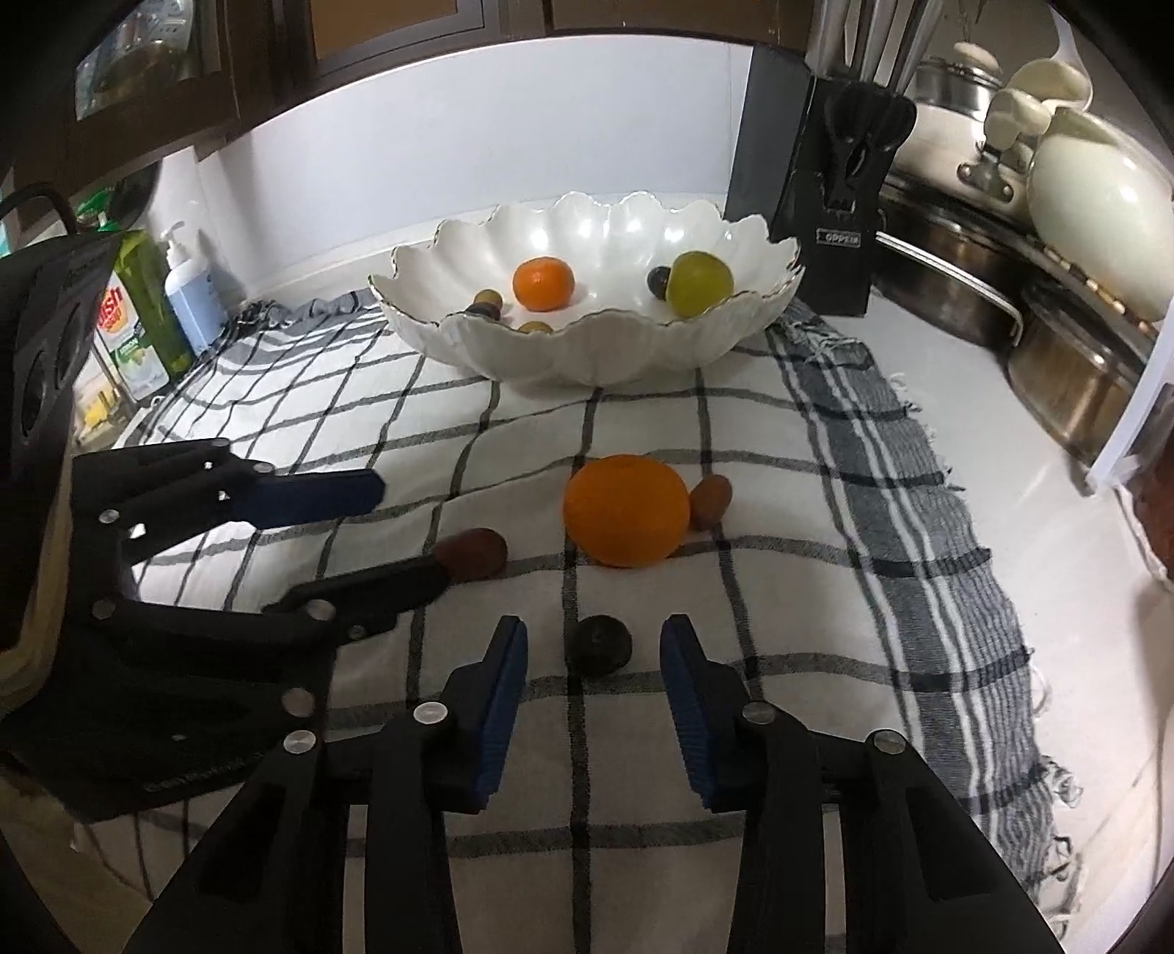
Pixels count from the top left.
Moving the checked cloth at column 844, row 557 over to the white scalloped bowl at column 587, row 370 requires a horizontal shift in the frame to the left.
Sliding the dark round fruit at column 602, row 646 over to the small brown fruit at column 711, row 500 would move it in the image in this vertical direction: up.
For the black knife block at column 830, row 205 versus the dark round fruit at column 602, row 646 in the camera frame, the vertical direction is up.
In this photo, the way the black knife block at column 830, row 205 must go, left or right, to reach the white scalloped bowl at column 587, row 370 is left.
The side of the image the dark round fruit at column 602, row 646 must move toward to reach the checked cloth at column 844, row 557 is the right.
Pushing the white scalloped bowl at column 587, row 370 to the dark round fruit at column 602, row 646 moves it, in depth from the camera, closer
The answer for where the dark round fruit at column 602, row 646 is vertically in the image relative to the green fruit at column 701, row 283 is down.
